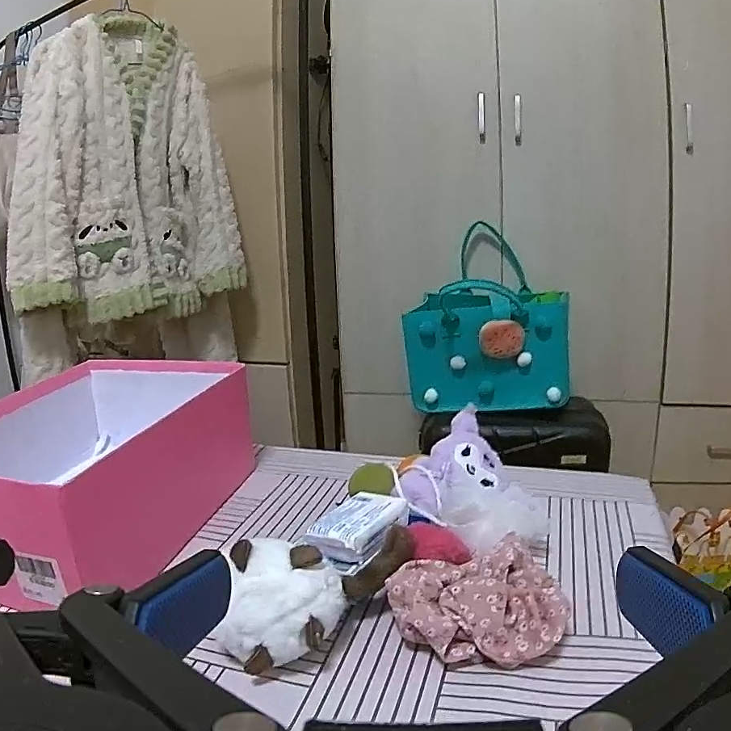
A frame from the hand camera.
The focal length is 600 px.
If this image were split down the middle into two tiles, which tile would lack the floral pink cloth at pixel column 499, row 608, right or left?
left
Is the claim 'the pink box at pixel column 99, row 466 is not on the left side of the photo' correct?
no
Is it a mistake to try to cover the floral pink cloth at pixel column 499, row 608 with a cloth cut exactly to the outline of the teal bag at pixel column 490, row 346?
no
